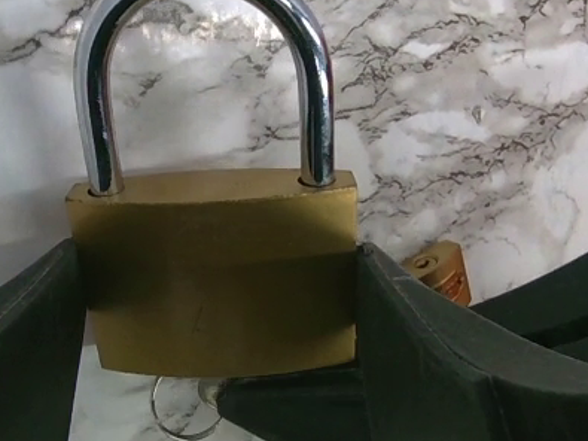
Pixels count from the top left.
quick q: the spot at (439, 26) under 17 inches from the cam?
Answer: yes
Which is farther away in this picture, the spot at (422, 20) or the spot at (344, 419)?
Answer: spot at (422, 20)
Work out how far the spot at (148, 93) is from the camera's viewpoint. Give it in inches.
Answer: 6.0
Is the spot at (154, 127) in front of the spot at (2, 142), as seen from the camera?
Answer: no
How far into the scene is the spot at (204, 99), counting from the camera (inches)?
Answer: 6.4
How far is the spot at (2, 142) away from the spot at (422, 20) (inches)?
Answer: 5.6
